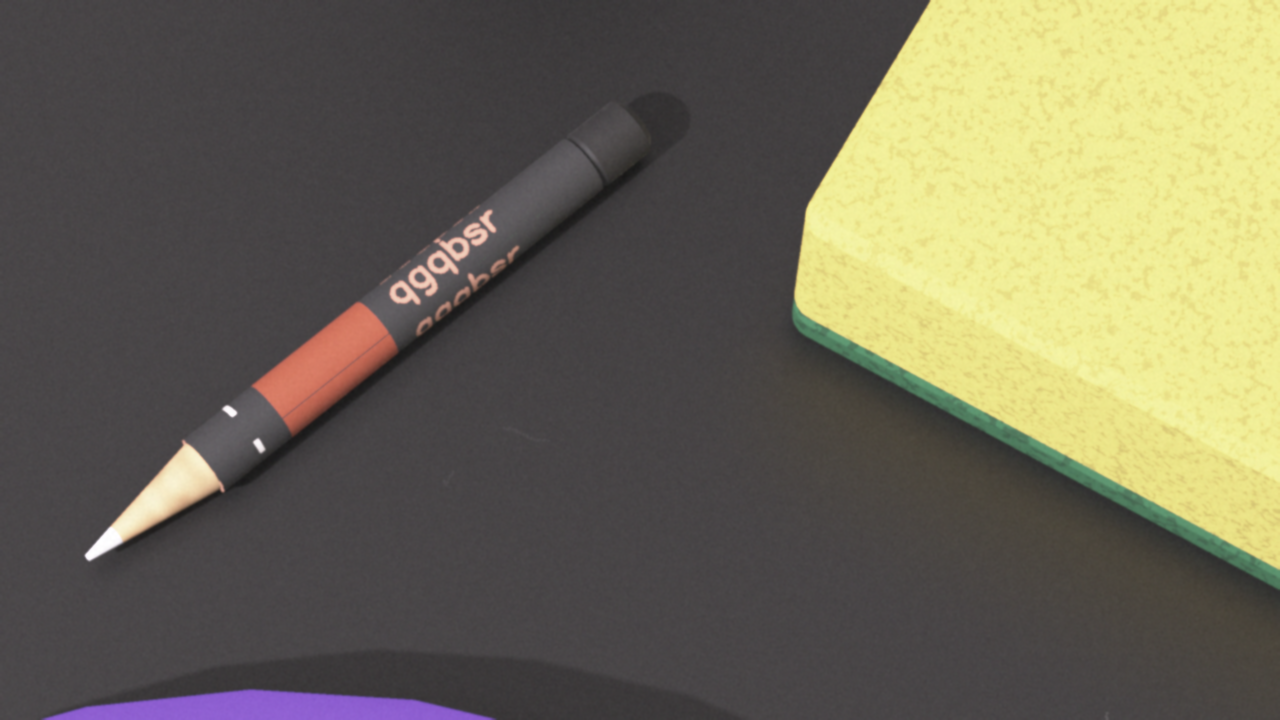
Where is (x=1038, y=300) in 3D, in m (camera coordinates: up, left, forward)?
(0.007, -0.050, 0.517)

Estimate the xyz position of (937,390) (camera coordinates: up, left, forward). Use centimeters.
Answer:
(-0.4, -3.9, 54.7)

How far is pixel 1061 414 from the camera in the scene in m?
0.53

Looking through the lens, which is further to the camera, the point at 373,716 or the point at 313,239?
the point at 313,239

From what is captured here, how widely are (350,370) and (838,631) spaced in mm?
73

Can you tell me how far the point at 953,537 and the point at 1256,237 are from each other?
0.194ft

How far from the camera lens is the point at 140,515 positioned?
53.8cm

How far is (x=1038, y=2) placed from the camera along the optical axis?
0.53 m

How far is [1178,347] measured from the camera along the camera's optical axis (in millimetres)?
515

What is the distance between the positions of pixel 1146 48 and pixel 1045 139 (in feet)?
0.06

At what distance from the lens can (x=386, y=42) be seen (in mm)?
569

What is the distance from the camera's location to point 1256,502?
0.52 meters

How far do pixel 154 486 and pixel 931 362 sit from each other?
0.10 m

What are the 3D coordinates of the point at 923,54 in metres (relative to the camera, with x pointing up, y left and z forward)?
(0.039, -0.036, 0.528)

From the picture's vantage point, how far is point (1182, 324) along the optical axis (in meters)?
0.52

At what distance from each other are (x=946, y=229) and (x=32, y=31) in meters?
0.14

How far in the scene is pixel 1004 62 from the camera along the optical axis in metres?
0.53

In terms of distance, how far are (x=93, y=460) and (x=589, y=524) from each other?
6.6 cm

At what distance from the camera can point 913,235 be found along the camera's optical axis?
519mm
